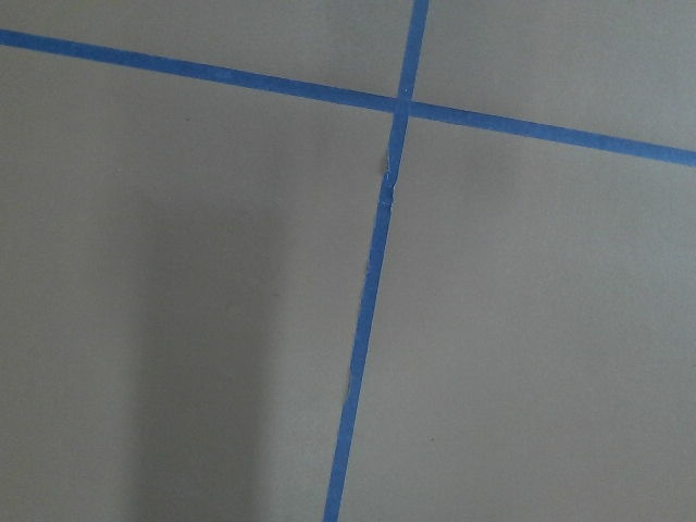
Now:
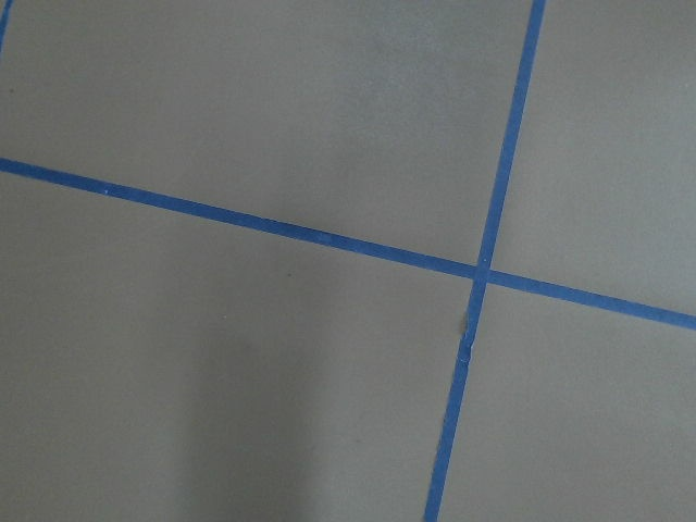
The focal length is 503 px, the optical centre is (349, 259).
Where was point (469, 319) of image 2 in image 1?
[390, 157]
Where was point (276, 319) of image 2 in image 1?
[177, 169]
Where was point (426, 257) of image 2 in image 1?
[340, 90]
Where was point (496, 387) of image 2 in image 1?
[422, 230]
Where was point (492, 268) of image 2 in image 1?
[413, 99]
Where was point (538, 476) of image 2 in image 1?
[470, 321]
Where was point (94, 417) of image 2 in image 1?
out of view
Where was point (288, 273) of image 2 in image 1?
[186, 117]
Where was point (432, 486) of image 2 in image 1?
[357, 337]
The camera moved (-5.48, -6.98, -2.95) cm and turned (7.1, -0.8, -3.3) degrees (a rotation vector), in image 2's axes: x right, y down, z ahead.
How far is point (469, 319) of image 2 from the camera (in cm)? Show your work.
In image 1: (390, 157)
Lens distortion: small
With the camera's turn undone = (390, 157) rotated by (-7.1, 0.8, 3.3) degrees = (400, 223)
Shift in y = 223 - 319 = -96 px
Pixels from centre = 223 - 259 = -36 px
Depth = (focal length * move down - pixels from centre * move ahead) / shift = (503 * (-6.98) - (-36) * (-2.95)) / (-96) = (-3510.94 - 106.2) / (-96) = -3617.14 / (-96) = 37.7 cm
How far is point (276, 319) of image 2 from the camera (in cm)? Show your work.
In image 1: (177, 169)
Lens distortion: small
With the camera's turn undone = (177, 169) rotated by (-7.1, 0.8, 3.3) degrees = (191, 223)
Shift in y = 223 - 319 = -96 px
Pixels from centre = 223 - 259 = -36 px
Depth = (focal length * move down - pixels from centre * move ahead) / shift = (503 * (-6.98) - (-36) * (-2.95)) / (-96) = (-3510.94 - 106.2) / (-96) = -3617.14 / (-96) = 37.7 cm
